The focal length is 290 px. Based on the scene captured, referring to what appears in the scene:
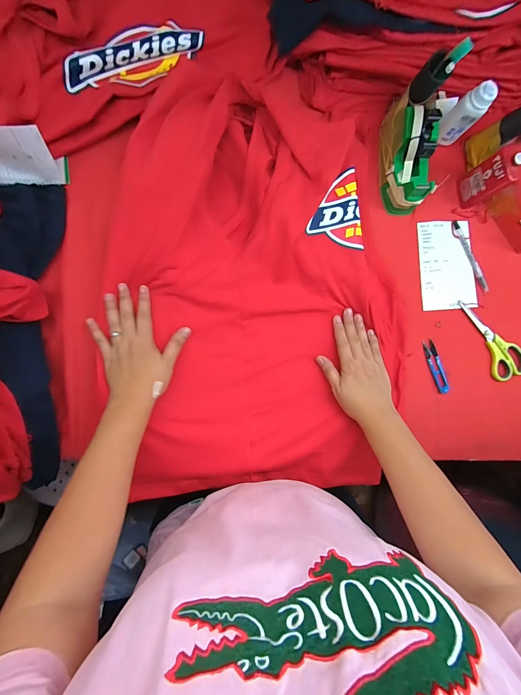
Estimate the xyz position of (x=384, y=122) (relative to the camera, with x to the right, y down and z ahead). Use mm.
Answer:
(223, -406, 528)

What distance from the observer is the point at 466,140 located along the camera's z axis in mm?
551

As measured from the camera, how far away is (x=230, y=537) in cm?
29.1

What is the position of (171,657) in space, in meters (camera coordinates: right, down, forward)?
(-0.055, 0.190, 0.179)

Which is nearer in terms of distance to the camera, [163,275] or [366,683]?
[366,683]

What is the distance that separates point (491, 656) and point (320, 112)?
27.79 inches

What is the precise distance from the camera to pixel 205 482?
49.5 cm

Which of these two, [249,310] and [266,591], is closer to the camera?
[266,591]

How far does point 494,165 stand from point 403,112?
0.174 m

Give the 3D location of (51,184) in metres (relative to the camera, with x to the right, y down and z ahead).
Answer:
(-0.337, -0.263, 0.472)

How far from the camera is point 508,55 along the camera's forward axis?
47.2 cm

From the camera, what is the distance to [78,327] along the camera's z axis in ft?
1.559

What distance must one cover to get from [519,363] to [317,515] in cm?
52.0

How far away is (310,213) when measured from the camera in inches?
17.98

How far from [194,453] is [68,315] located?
0.985 feet

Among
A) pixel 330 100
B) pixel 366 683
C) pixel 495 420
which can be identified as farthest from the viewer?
pixel 495 420

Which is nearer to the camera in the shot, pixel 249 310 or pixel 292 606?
pixel 292 606

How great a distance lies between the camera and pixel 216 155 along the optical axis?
1.540ft

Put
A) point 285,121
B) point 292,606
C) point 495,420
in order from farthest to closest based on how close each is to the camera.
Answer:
point 495,420
point 285,121
point 292,606

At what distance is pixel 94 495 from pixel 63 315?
0.948 ft

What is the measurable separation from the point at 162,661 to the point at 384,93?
77.1 centimetres

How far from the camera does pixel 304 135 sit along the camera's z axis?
1.467 ft

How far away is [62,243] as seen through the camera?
1.559ft
